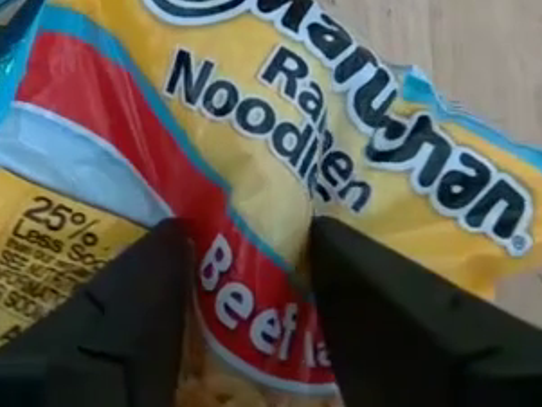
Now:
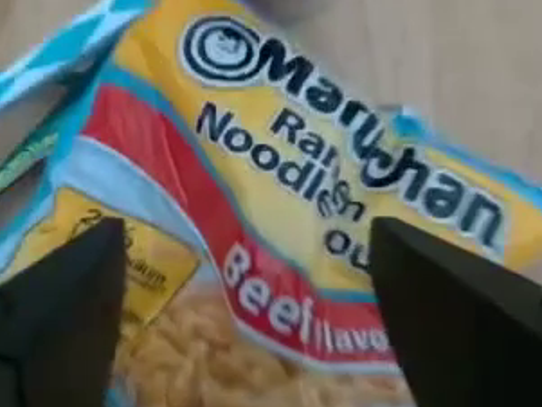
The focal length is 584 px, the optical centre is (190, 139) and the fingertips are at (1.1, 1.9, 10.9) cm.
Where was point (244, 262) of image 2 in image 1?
[225, 261]
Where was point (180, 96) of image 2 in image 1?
[144, 42]
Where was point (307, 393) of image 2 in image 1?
out of view
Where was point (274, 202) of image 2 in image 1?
[266, 179]
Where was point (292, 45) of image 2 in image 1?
out of view
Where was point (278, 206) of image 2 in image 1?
[270, 184]
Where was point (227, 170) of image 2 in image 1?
[206, 139]
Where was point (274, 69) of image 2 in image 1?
out of view
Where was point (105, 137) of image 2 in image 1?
[48, 102]
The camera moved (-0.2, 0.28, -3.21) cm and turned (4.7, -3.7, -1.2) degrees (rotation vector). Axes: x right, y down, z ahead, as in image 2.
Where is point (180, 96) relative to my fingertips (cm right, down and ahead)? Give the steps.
Match in image 1: (144, 42)
Lens distortion: too large to triangulate
Depth by eye ≈ 14.1 cm
Right of the camera = (x - centre x) × depth / focal length = (180 - 190) × 14.1 / 584 = -0.2 cm
Down from the camera = (y - centre y) × depth / focal length = (96 - 139) × 14.1 / 584 = -1.0 cm
From the fingertips = (right, down, depth) - fingertips = (-0.2, -1.0, 14.1) - (1.1, 1.9, 10.9) = (-1.3, -2.9, 3.2) cm
Between the fingers? no
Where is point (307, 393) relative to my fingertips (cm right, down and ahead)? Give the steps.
Match in image 1: out of view, so can't triangulate
Depth by eye ≈ 12.0 cm
Right of the camera = (x - centre x) × depth / focal length = (307 - 190) × 12.0 / 584 = 2.4 cm
Down from the camera = (y - centre y) × depth / focal length = (393 - 139) × 12.0 / 584 = 5.2 cm
From the fingertips = (right, down, depth) - fingertips = (2.4, 5.2, 12.0) - (1.1, 1.9, 10.9) = (1.3, 3.3, 1.1) cm
Between the fingers? no
